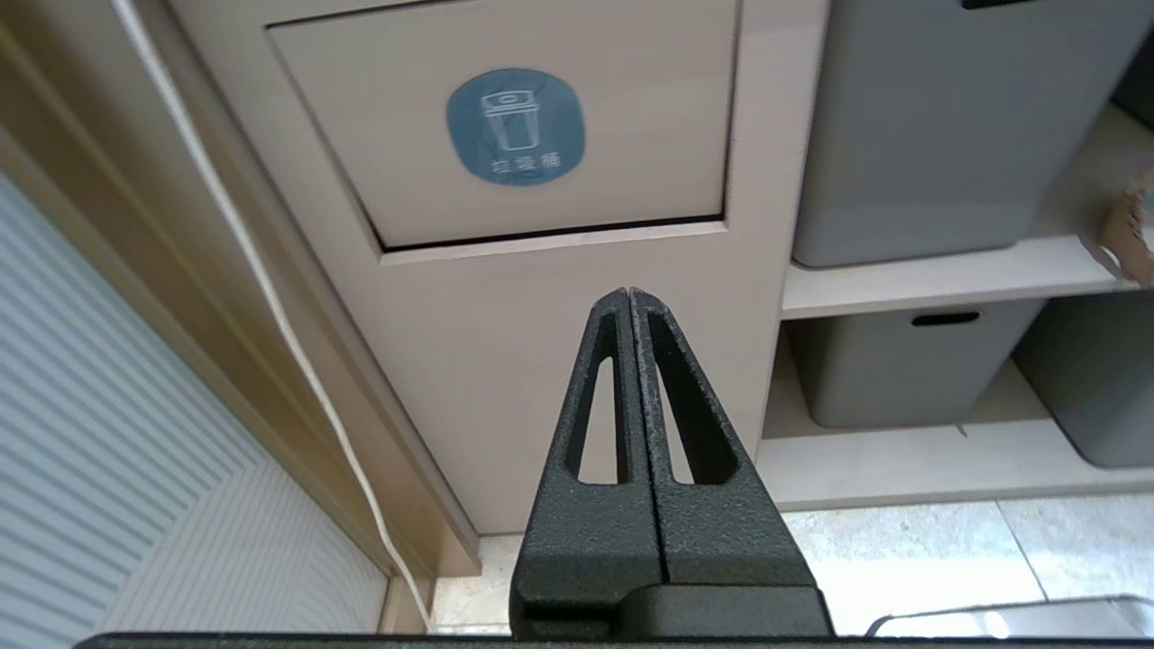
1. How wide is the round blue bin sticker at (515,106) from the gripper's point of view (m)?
0.095m.
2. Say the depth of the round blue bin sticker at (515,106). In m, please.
0.406m.
